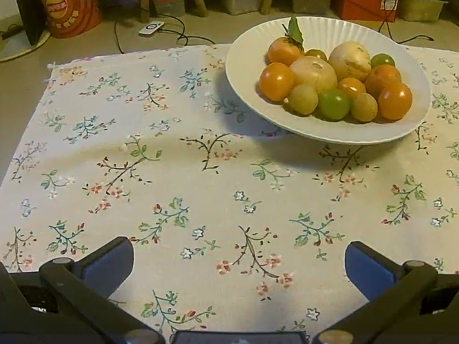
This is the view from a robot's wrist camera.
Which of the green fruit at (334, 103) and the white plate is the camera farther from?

the white plate

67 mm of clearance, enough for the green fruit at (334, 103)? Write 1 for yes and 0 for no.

1

